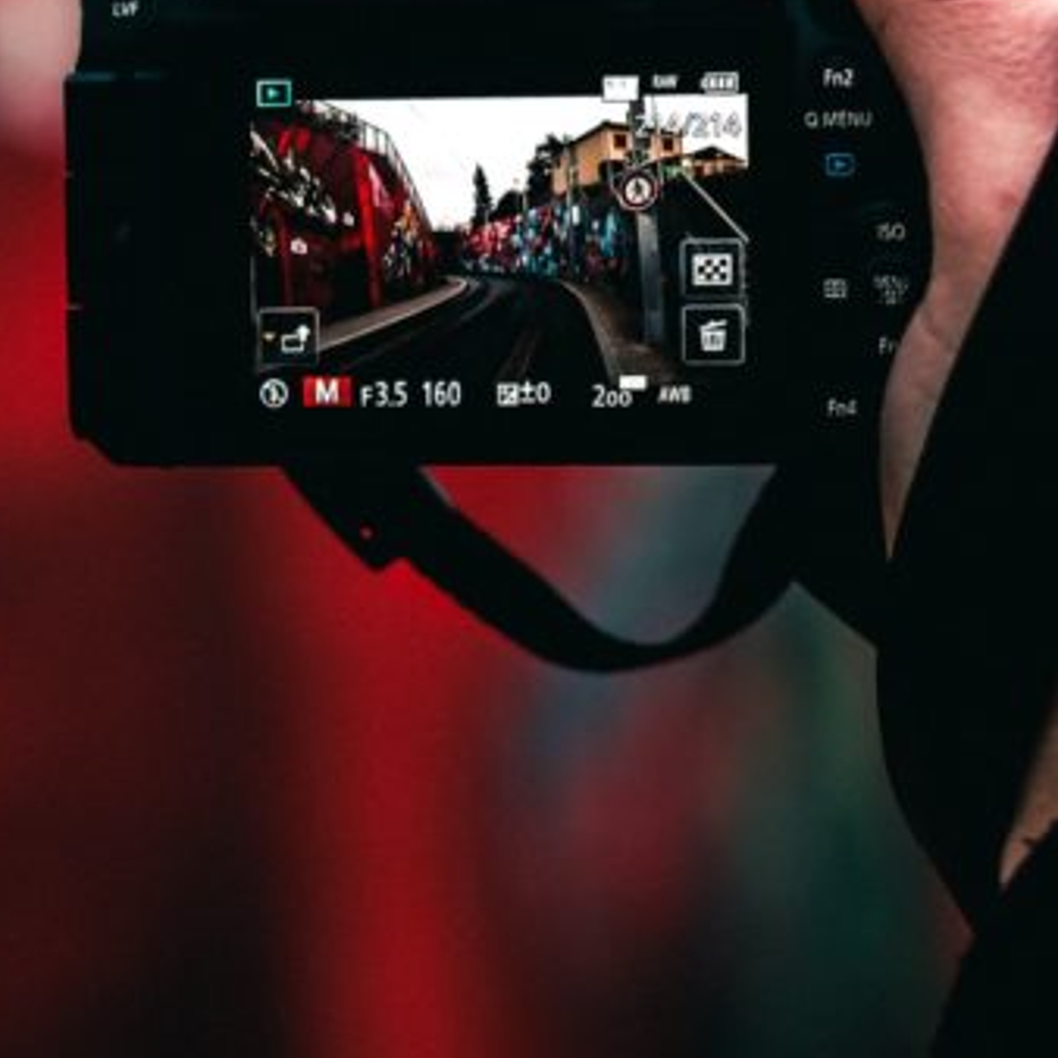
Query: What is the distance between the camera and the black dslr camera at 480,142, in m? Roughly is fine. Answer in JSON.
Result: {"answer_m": 0.36}
